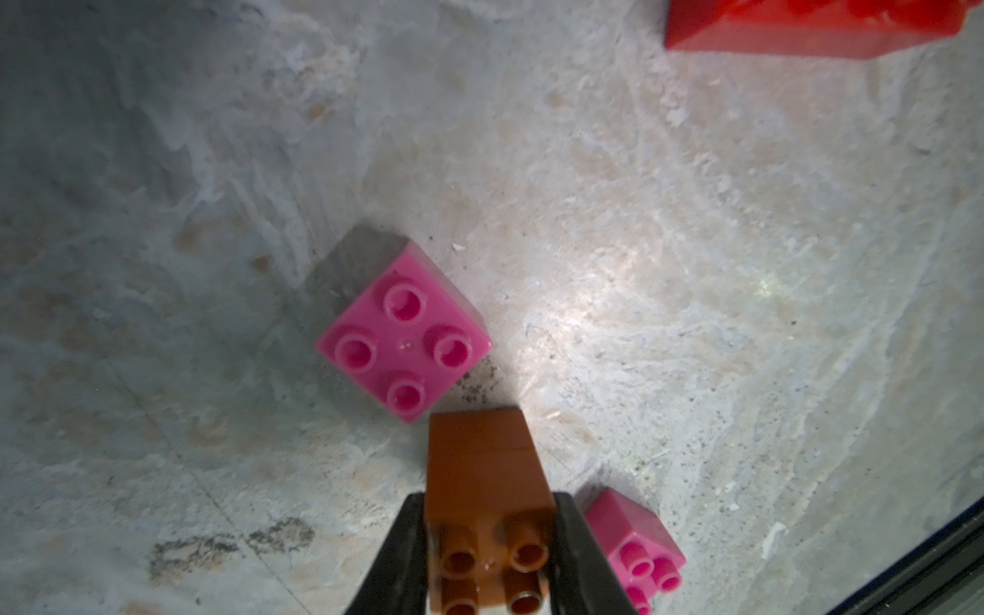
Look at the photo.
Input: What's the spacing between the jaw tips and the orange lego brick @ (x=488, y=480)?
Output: about 1.4 cm
